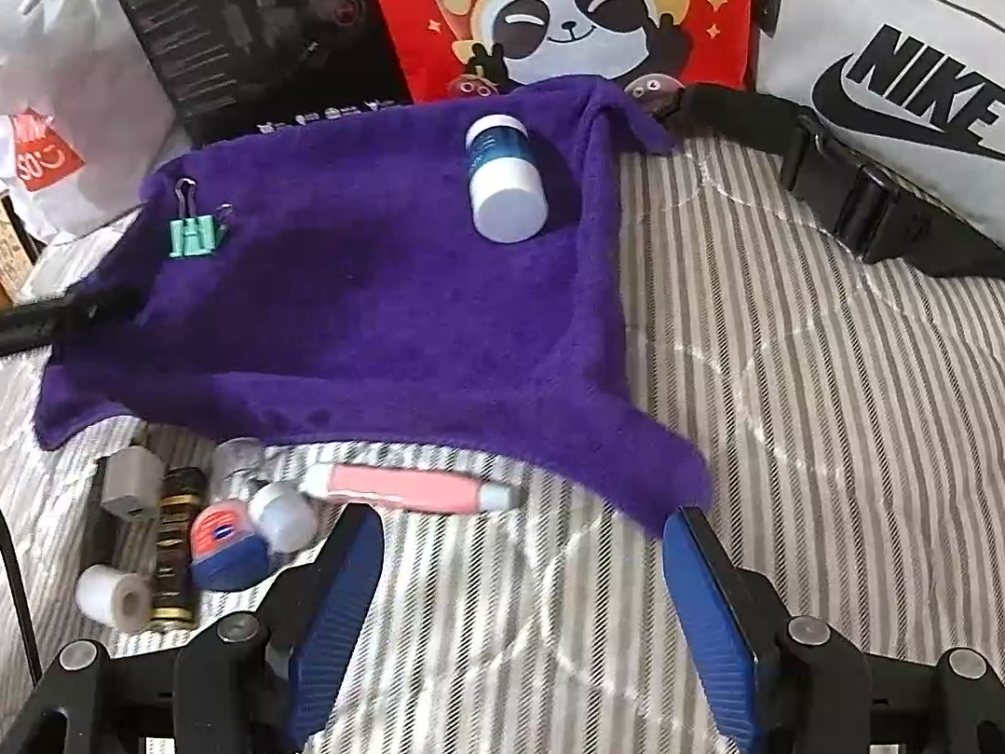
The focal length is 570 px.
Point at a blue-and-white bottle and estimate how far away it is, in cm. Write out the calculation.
Location: (501, 177)
Opposite edges: (468, 183), (540, 174)
Span in pixels = sqrt((540 - 468)^2 + (183 - 174)^2) = 73 px
Actual span ≈ 3.6 cm
Distance = focal length * actual span / span in pixels = 570 * 3.6 / 73 = 28.1 cm
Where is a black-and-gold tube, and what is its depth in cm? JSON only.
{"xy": [174, 548], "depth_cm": 21.6}
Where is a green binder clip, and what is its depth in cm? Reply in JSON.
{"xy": [196, 234], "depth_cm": 33.5}
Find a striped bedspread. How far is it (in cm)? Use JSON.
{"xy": [885, 483], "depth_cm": 19.0}
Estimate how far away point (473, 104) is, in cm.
31.9
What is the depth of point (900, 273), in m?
0.246
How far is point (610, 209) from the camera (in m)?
0.252
